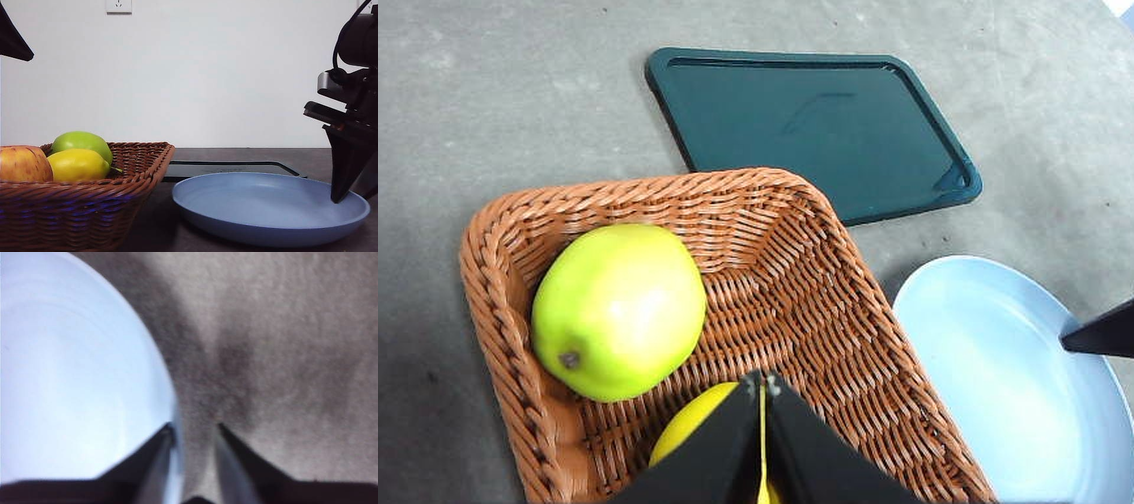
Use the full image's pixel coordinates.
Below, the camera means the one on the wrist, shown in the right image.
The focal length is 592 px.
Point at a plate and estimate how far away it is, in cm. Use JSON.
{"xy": [989, 389], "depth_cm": 41.3}
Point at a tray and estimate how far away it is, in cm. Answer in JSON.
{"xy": [813, 127], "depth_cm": 47.2}
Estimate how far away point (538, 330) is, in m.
0.241
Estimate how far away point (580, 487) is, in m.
0.232
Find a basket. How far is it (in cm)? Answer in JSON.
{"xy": [792, 206], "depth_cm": 34.6}
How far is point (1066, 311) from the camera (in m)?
0.465
